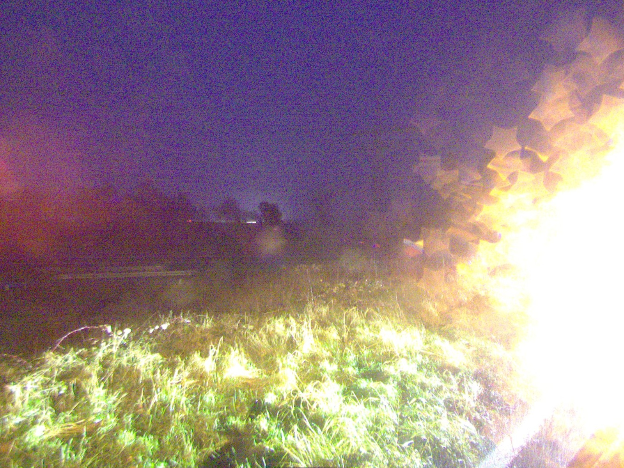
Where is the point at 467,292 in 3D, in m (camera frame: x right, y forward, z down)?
(2.98, 7.54, 1.08)

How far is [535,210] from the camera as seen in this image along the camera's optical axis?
2705 cm

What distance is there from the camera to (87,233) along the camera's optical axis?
75611mm

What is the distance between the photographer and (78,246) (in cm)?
7119

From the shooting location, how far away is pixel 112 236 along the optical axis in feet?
257

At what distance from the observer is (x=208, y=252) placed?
6119cm

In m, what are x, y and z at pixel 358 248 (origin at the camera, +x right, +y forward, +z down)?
(8.82, 73.58, 2.63)

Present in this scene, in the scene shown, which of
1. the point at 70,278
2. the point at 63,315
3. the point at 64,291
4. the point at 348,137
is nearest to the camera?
the point at 348,137

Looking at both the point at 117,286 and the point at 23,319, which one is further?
the point at 117,286

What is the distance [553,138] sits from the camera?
250 feet

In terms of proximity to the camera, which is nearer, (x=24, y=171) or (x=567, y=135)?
(x=24, y=171)

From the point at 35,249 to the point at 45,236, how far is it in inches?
188

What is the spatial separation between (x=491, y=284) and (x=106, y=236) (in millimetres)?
81910

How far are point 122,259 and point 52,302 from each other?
31457mm

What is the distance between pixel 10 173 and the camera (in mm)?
30280

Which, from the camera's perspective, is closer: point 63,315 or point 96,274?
point 63,315

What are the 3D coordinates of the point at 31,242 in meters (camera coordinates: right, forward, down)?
(-49.24, 66.95, 1.39)

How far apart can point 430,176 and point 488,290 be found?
6.51 metres

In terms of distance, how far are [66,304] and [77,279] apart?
288cm

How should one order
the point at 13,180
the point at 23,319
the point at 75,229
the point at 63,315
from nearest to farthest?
the point at 23,319, the point at 63,315, the point at 13,180, the point at 75,229

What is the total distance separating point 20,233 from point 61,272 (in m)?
45.3

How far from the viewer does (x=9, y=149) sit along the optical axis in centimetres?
1937

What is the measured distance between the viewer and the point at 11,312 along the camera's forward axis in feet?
65.4
